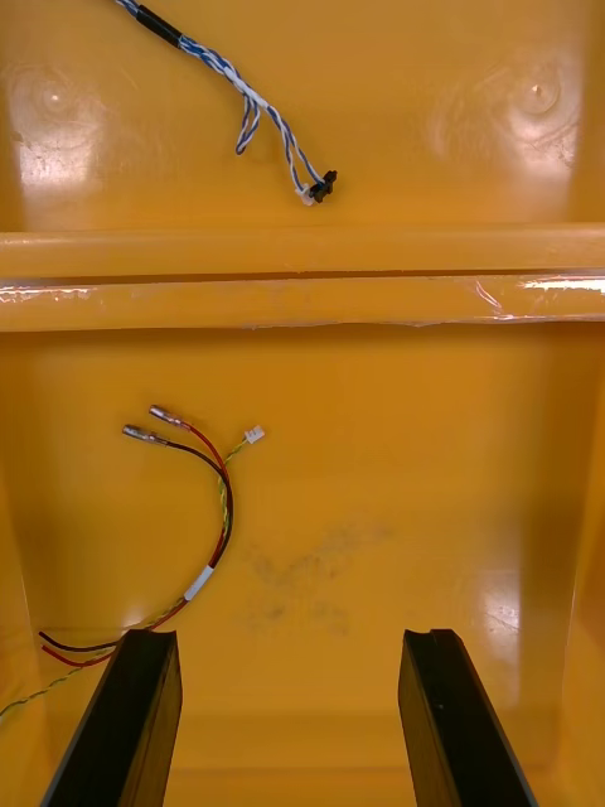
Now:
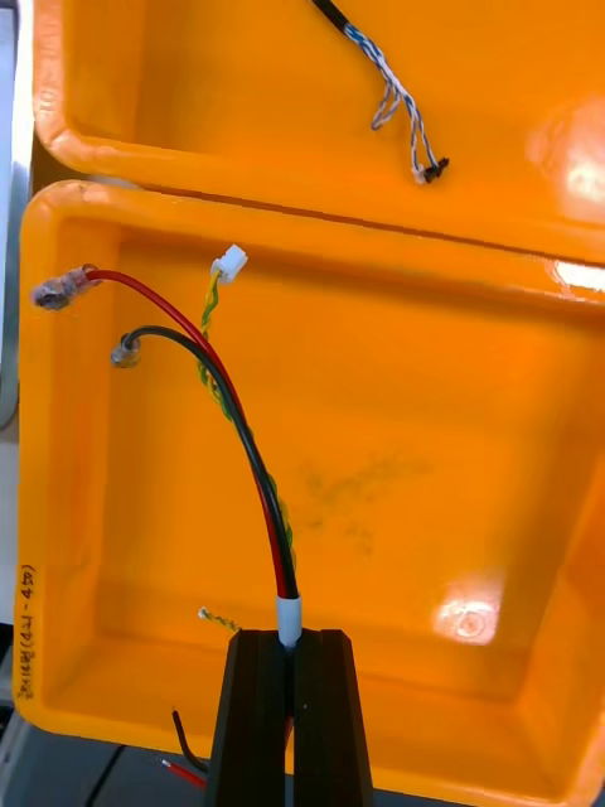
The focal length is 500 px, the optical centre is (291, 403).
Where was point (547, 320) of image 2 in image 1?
[495, 334]
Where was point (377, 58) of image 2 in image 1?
[224, 71]
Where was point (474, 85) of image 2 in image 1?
[348, 78]
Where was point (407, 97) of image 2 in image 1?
[270, 109]
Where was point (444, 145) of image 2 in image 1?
[326, 156]
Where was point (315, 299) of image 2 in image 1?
[218, 361]
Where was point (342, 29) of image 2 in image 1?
[176, 44]
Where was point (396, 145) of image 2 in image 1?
[272, 166]
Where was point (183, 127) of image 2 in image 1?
[19, 194]
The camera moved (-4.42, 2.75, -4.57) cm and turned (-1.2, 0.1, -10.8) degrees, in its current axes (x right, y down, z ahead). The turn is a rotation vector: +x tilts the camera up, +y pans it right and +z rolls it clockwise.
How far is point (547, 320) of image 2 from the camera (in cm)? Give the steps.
Same point in image 1: (495, 334)
Lens distortion: small
Corrected for the turn = (495, 334) rotated by (1.2, -0.1, 10.8) degrees = (505, 363)
Shift in y = 363 - 320 = 43 px
Pixels from centre = 363 - 403 = -40 px
Depth = (focal length * move down - pixels from centre * move ahead) / shift = (500 * 2.75 - (-40) * (-4.57)) / 43 = (1375 - 182.8) / 43 = 1192.2 / 43 = 27.7 cm
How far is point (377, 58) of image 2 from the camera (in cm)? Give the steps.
Same point in image 1: (224, 71)
Lens distortion: small
Corrected for the turn = (224, 71) rotated by (1.2, -0.1, 10.8) degrees = (287, 49)
Shift in x = 287 - 377 = -90 px
Pixels from centre = 287 - 291 = -4 px
Depth = (focal length * move right - pixels from centre * move ahead) / shift = (500 * (-4.42) - (-4) * (-4.57)) / (-90) = (-2210 - 18.28) / (-90) = -2228.28 / (-90) = 24.8 cm
